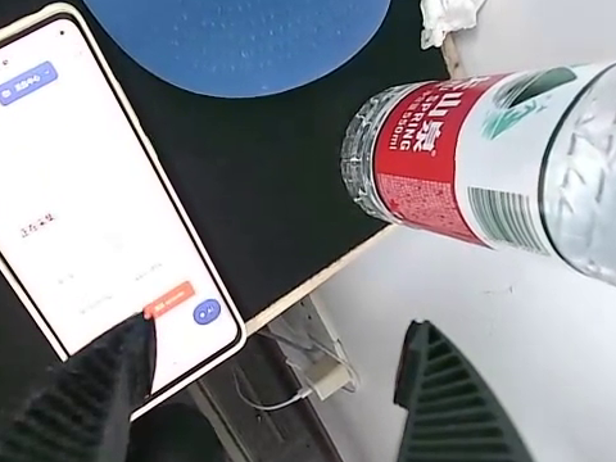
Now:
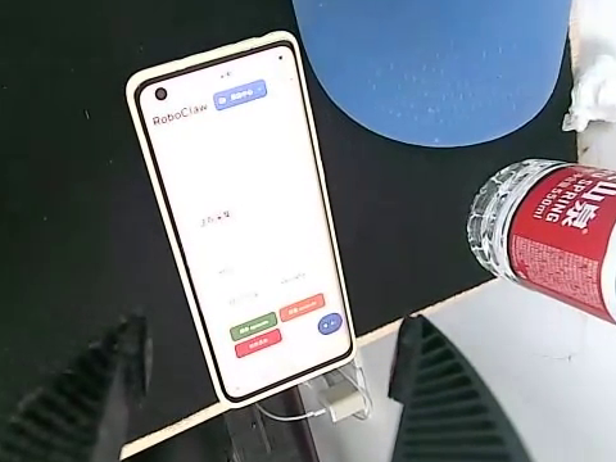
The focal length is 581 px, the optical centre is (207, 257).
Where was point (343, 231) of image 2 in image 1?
[202, 209]
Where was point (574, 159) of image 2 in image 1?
[444, 77]
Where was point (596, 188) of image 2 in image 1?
[441, 102]
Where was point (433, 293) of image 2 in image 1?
[326, 254]
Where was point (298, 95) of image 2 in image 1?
[96, 69]
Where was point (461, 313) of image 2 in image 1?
[405, 265]
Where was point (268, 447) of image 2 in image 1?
[279, 436]
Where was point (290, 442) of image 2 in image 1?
[300, 427]
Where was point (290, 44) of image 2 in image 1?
[70, 15]
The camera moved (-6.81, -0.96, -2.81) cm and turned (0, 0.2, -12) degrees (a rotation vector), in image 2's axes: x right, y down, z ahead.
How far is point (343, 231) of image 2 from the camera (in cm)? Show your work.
Match in image 1: (202, 209)
Lens distortion: small
Without the rotation = (202, 209) rotated by (0, -0.2, 12) degrees = (210, 209)
Shift in x = 210 - 343 = -133 px
Pixels from centre = 210 - 207 = 3 px
Depth = (focal length * move right - pixels from centre * move ahead) / shift = (581 * (-6.81) - 3 * (-2.81)) / (-133) = (-3956.61 - (-8.43)) / (-133) = -3948.18 / (-133) = 29.7 cm
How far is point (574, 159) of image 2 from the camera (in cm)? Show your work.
Match in image 1: (444, 77)
Lens distortion: small
Without the rotation = (444, 77) rotated by (0, -0.2, 12) degrees = (474, 130)
Shift in x = 474 - 574 = -100 px
Pixels from centre = 474 - 207 = 267 px
Depth = (focal length * move right - pixels from centre * move ahead) / shift = (581 * (-6.81) - 267 * (-2.81)) / (-100) = (-3956.61 - (-750.27)) / (-100) = -3206.34 / (-100) = 32.1 cm
